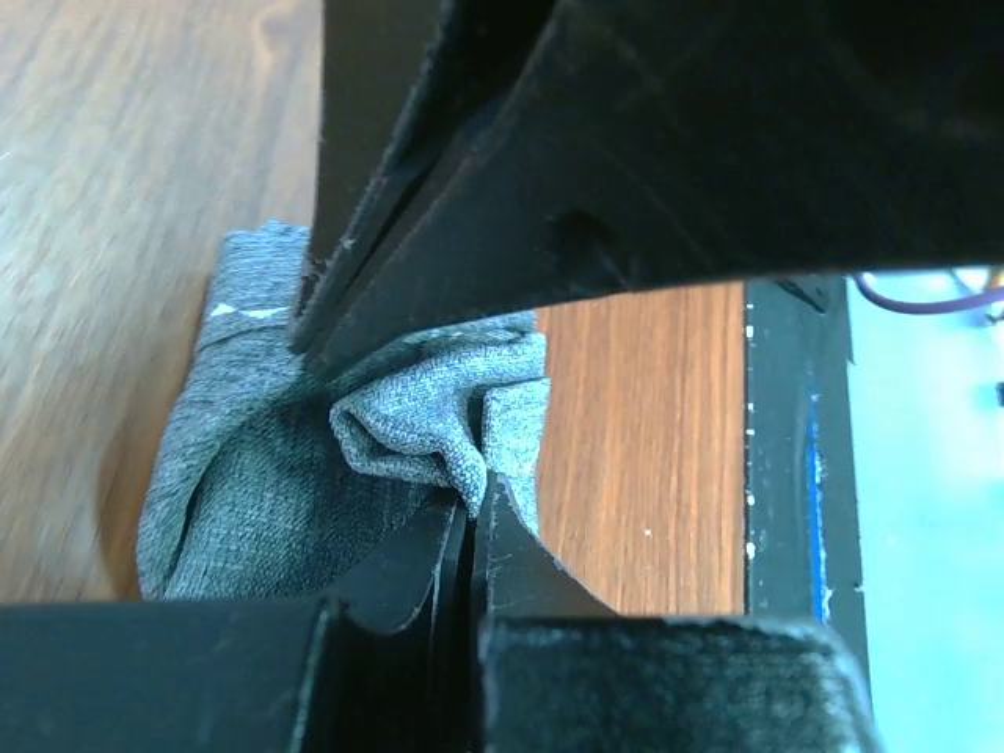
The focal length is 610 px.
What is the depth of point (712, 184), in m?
0.035
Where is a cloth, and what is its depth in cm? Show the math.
Position in the image: (287, 471)
Endpoints: (174, 407), (539, 441)
Span in the image = √((539 - 174)² + (441 - 407)²) = 367 px
Real span ≈ 8.2 cm
Depth = focal length · real span / span in the image = 610 · 8.2 / 367 = 13.6 cm
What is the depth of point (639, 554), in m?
0.230
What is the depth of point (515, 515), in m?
0.110
